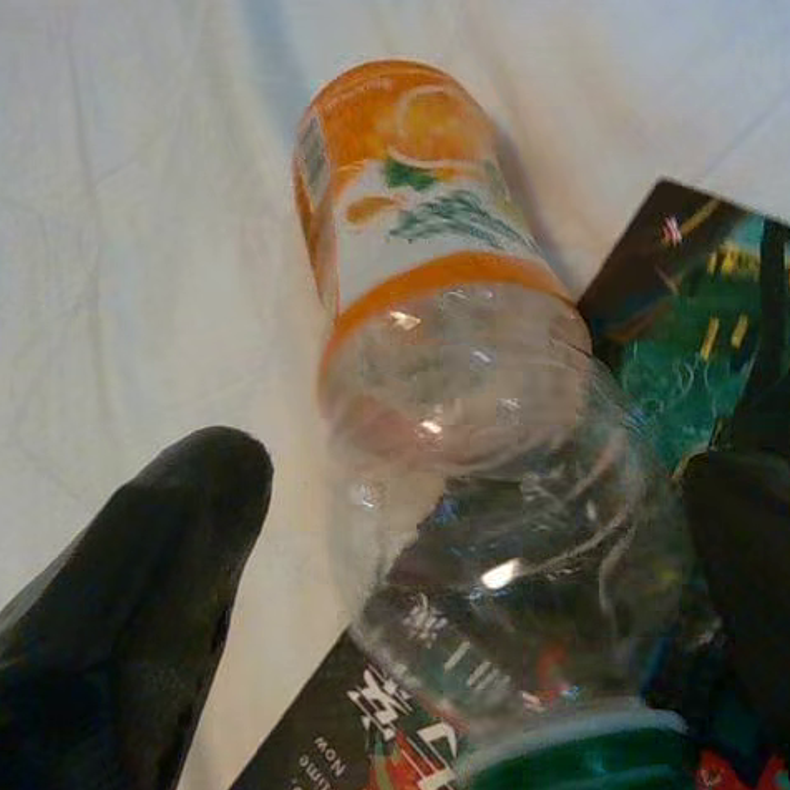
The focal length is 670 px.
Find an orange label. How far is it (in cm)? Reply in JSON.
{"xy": [407, 211], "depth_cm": 14.1}
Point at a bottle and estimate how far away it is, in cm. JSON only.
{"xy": [455, 360], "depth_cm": 11.7}
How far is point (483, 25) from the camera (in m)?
0.201
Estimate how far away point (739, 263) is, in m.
0.142
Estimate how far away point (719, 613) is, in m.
0.088
